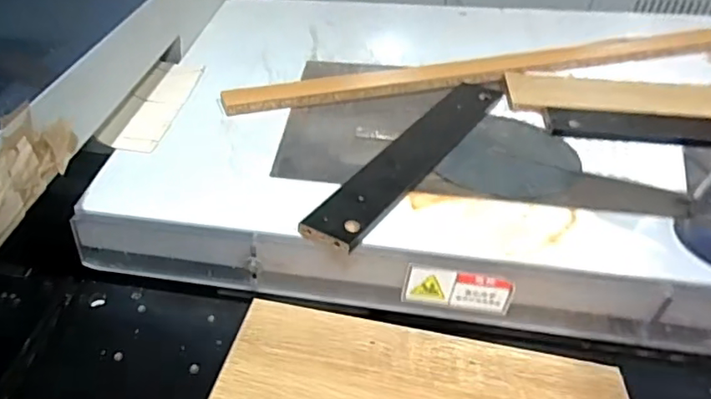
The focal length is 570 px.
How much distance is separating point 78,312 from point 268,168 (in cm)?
27.8

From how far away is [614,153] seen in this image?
29.63 inches

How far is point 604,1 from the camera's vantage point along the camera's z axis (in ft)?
7.485

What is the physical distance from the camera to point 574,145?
761mm

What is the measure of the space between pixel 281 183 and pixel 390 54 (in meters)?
0.403

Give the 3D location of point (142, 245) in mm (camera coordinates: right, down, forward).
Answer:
(-234, 50, 597)

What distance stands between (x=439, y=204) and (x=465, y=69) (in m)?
0.342

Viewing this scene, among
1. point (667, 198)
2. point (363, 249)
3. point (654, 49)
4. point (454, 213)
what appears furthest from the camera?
point (654, 49)

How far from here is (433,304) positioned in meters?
0.600

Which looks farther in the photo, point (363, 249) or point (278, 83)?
point (278, 83)

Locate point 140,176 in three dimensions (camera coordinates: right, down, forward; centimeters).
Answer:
(-24.9, -2.8, 63.5)

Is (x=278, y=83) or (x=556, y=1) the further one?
(x=556, y=1)

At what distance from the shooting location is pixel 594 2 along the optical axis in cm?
228.6

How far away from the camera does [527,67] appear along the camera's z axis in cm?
92.4

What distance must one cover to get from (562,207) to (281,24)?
1.993ft

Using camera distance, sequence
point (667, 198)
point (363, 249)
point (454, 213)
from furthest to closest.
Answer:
point (667, 198), point (454, 213), point (363, 249)

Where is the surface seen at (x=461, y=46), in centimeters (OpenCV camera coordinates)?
(15.9, -24.2, 101.3)

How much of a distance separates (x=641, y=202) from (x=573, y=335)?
6.49 inches

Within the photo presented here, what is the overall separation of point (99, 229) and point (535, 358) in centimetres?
47.0

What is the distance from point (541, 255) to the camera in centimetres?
59.0

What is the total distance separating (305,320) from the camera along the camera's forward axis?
1.988ft

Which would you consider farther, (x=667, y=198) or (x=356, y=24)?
(x=356, y=24)

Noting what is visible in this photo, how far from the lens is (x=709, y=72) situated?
0.951m
